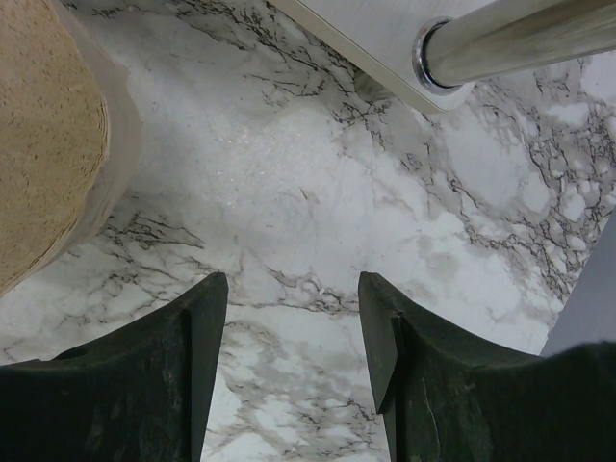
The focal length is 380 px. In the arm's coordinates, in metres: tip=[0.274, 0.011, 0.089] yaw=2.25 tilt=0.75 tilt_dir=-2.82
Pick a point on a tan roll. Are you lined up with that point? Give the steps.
Tan roll: pixel (43, 126)
Spot straight below the gripper: (255, 241)
Error right in the image ≈ -0.070 m
Error up in the image ≈ 0.054 m
Image right, in the arm's axes = (cos(yaw), sin(yaw)) = (cos(2.25), sin(2.25)) = (-0.628, 0.778)
Image up, in the arm's axes = (-sin(yaw), cos(yaw)) = (-0.778, -0.628)
Move = error right · image right + error up · image up = -0.070 · (-0.628, 0.778) + 0.054 · (-0.778, -0.628) = (0.002, -0.088) m
Target = tip + move = (0.274, 0.011) + (0.002, -0.088) = (0.276, -0.077) m
Distance to move = √(0.002² + (-0.088)²) = 0.088 m
Lined up (within 0.02 m)? 0.088 ≥ 0.02, so no
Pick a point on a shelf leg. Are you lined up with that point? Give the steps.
Shelf leg: pixel (510, 39)
Spot straight below the gripper: (255, 241)
Error right in the image ≈ 0.060 m
Error up in the image ≈ 0.083 m
Image right, in the arm's axes = (cos(yaw), sin(yaw)) = (cos(2.25), sin(2.25)) = (-0.628, 0.778)
Image up, in the arm's axes = (-sin(yaw), cos(yaw)) = (-0.778, -0.628)
Move = error right · image right + error up · image up = 0.060 · (-0.628, 0.778) + 0.083 · (-0.778, -0.628) = (-0.102, -0.005) m
Target = tip + move = (0.274, 0.011) + (-0.102, -0.005) = (0.172, 0.006) m
Distance to move = √((-0.102)² + (-0.005)²) = 0.102 m
Lined up (within 0.02 m)? 0.102 ≥ 0.02, so no
